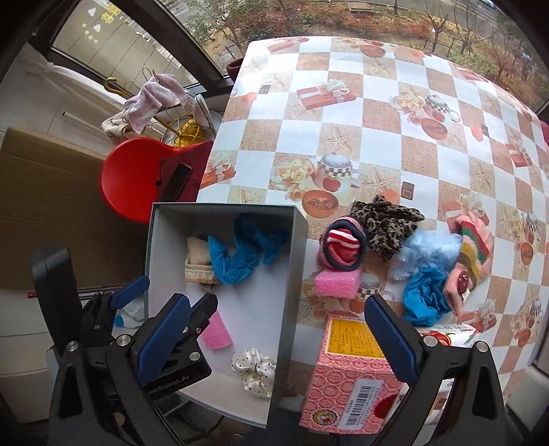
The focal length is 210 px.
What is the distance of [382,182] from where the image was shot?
0.273 m

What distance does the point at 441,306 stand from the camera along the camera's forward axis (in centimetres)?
20.1

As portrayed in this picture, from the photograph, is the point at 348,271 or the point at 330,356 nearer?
the point at 330,356

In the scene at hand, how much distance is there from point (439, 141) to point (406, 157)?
0.079 metres

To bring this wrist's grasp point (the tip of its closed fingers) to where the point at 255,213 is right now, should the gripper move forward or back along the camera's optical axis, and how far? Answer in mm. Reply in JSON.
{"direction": "forward", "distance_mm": 132}

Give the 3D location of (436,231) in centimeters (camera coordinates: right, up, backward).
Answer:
(23.3, 0.5, -24.4)

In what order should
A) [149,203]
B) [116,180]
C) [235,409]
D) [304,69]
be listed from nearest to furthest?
[235,409], [304,69], [116,180], [149,203]

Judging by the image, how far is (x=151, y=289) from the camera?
0.266 metres

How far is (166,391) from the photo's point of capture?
0.096m

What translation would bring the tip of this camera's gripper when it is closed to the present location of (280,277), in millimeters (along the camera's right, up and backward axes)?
(4, -25, -174)

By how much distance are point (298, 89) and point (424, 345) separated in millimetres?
403

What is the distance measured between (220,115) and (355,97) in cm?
96.0

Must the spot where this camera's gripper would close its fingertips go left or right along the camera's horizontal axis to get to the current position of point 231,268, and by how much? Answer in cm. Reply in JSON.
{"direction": "left", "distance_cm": 6.2}

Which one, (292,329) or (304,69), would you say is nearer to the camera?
(292,329)

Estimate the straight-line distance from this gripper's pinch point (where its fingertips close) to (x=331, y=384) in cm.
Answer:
9.2

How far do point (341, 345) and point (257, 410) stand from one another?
17.7 centimetres

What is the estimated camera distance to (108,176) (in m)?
0.523

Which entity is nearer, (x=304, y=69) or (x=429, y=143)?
(x=429, y=143)

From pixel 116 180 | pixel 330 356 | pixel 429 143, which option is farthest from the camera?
pixel 116 180

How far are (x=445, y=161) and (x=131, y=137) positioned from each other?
93.2 centimetres

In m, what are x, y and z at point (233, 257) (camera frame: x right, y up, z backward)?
(-0.057, -0.031, -0.275)

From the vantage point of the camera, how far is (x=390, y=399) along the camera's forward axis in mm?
116

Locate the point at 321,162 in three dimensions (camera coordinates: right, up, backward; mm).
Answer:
(68, 109, -302)

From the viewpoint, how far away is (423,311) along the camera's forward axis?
196 mm

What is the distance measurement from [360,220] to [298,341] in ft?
0.641

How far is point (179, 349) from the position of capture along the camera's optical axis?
115 millimetres

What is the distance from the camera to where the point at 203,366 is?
4.25 inches
